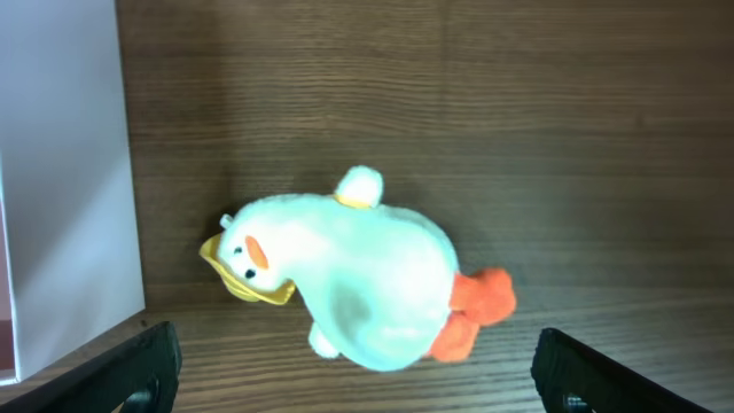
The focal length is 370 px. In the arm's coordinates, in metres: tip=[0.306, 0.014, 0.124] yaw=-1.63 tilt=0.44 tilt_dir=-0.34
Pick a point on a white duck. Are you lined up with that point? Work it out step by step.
White duck: pixel (365, 256)
Where the gripper would land: (343, 283)
Gap right in the picture ≈ 0.009 m
Gap up in the picture ≈ 0.013 m
Picture right, in the arm's axes = (cos(yaw), sin(yaw)) = (cos(-1.63), sin(-1.63)) = (-0.059, -0.998)
Picture up, in the arm's axes = (-sin(yaw), cos(yaw)) = (0.998, -0.059)
Move = gap right × picture right + gap up × picture up = 0.009 × (-0.059, -0.998) + 0.013 × (0.998, -0.059) = (0.012, -0.010) m
New position = tip + move = (0.306, 0.014) + (0.012, -0.010) = (0.318, 0.004) m
Distance to move = √(0.012² + (-0.010)²) = 0.016 m
Lined up (within 0.02 m)? 0.016 < 0.02, so yes
